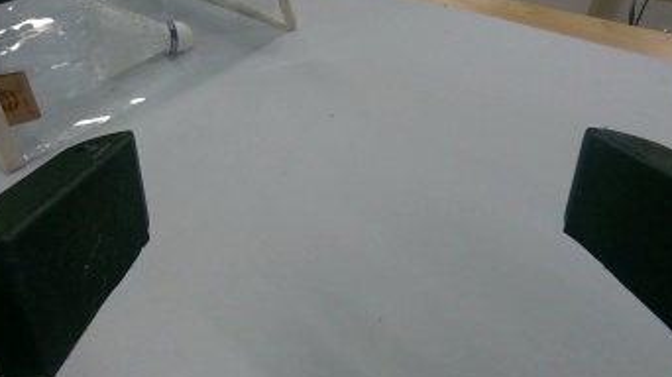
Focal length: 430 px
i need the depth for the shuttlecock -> I'd say 368 mm.
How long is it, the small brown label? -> It's 29 mm long.
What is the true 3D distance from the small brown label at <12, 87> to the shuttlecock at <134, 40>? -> It comes to 138 mm.
